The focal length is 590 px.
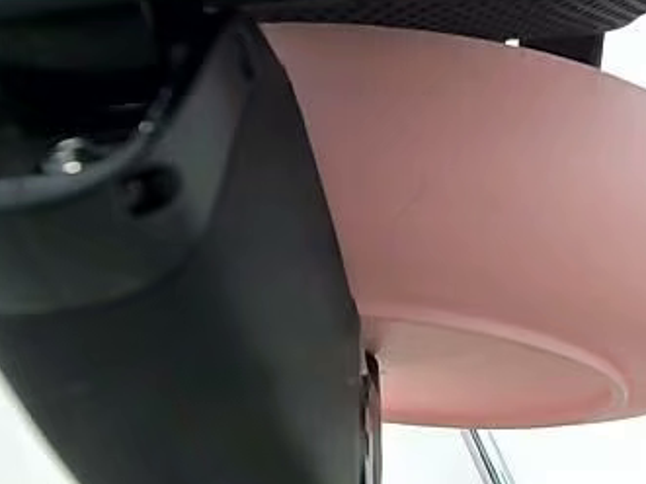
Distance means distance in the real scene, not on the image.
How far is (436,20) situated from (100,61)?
0.134 feet

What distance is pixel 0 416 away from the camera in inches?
34.22

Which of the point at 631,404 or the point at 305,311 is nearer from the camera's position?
the point at 305,311

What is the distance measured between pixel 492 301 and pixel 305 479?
0.033 meters

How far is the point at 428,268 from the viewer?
8.1cm

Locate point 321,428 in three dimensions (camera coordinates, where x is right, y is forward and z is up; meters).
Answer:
(0.000, 0.075, -0.023)

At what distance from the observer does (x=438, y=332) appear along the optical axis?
0.108 metres

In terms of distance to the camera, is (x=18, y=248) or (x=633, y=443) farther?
(x=633, y=443)

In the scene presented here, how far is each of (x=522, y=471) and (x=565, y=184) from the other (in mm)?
450

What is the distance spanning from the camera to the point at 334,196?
8.0 cm

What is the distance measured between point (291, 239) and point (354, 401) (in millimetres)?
30

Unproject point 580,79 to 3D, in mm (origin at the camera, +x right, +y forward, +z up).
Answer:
(35, 75, 23)

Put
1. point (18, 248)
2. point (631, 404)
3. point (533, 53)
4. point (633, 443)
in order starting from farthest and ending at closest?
point (633, 443) → point (631, 404) → point (533, 53) → point (18, 248)

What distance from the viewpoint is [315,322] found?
0.073m

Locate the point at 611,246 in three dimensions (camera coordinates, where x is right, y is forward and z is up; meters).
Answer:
(0.042, 0.080, -0.001)

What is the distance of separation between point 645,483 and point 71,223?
1.550 ft

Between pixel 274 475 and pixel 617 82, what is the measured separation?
67 mm

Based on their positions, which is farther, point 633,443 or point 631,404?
point 633,443

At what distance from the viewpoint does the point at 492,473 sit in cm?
43.8

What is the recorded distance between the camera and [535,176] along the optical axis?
0.077 m

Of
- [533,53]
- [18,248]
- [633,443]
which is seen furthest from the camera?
[633,443]

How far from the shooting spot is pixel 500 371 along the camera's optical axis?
129 millimetres

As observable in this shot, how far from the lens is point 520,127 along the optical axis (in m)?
0.076
